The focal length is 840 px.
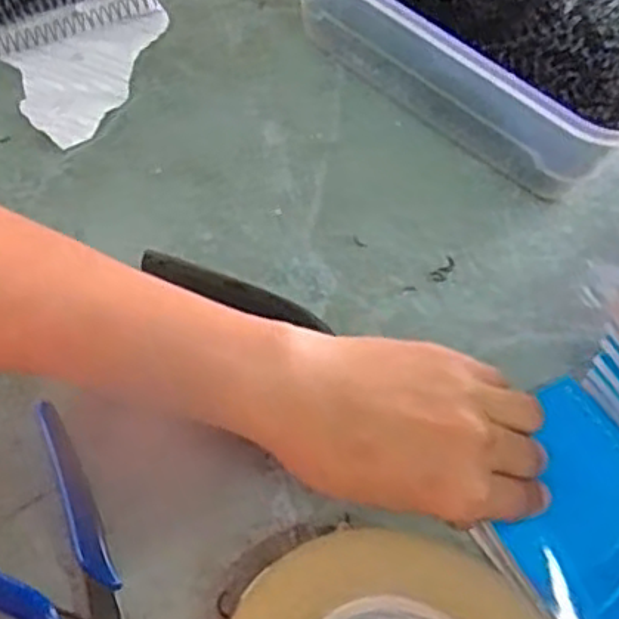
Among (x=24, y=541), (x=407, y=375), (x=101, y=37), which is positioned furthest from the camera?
(x=101, y=37)

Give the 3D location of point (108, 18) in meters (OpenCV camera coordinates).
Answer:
(-0.131, -0.192, 0.529)

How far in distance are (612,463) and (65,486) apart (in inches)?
9.63

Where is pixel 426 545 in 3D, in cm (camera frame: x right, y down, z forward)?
(4.3, 9.0, 34.2)

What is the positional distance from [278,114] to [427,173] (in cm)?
9.6

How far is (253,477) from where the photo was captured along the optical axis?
392 millimetres

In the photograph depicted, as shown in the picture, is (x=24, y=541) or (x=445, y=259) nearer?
(x=24, y=541)

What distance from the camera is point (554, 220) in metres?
0.50

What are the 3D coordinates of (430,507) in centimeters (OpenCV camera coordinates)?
(4.2, 7.2, 32.5)

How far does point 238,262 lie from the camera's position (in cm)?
45.1

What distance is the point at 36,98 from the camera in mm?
491

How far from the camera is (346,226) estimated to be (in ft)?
1.56

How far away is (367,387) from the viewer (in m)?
0.32

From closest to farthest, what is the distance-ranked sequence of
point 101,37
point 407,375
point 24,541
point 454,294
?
point 407,375, point 24,541, point 454,294, point 101,37

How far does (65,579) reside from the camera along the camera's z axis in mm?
358

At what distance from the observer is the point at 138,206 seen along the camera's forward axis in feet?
1.50

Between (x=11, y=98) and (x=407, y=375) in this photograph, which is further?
(x=11, y=98)

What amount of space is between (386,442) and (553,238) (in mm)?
221

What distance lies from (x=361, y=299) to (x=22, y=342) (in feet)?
0.67

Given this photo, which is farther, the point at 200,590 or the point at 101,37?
the point at 101,37

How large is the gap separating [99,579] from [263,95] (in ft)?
0.99

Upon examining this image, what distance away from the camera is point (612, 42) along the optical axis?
0.53 m

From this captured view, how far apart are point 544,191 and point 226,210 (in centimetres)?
18.2
